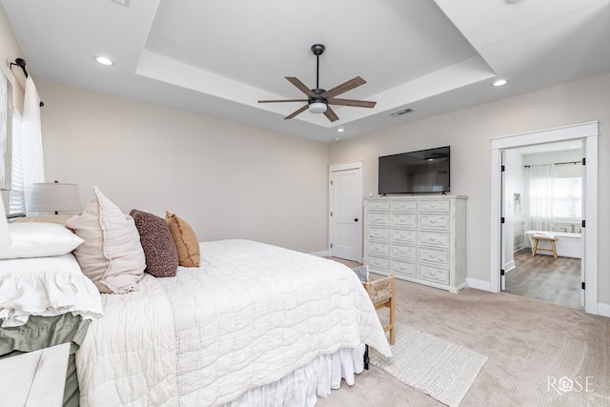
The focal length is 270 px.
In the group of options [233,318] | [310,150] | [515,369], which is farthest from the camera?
[310,150]

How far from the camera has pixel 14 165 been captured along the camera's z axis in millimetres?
2197

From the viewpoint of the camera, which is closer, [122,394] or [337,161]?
[122,394]

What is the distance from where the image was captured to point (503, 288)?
3.66 metres

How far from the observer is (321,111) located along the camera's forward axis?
2719 mm

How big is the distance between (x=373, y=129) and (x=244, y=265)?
150 inches

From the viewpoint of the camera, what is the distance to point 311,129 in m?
4.79

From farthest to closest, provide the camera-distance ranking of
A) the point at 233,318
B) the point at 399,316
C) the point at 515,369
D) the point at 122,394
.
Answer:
the point at 399,316 > the point at 515,369 > the point at 233,318 > the point at 122,394

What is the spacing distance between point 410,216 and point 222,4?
11.4 ft

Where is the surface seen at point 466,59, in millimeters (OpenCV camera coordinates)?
(1826, -1626, 3006)

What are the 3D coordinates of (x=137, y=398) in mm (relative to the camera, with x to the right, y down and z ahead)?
(-663, 774, 1054)

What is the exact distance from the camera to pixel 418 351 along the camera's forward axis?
2.15m

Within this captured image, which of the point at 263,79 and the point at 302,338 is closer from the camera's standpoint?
the point at 302,338

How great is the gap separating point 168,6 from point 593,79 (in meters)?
4.35

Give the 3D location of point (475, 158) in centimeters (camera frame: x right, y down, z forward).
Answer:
(240, -63, 376)

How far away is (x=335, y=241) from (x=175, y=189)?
132 inches

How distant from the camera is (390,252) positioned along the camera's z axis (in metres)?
4.29

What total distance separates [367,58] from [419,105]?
113 cm

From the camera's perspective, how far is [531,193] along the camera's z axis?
6.71 m

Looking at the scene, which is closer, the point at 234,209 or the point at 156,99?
the point at 156,99

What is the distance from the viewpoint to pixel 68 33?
7.07 ft

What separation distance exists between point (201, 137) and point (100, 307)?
133 inches

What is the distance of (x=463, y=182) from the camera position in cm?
388
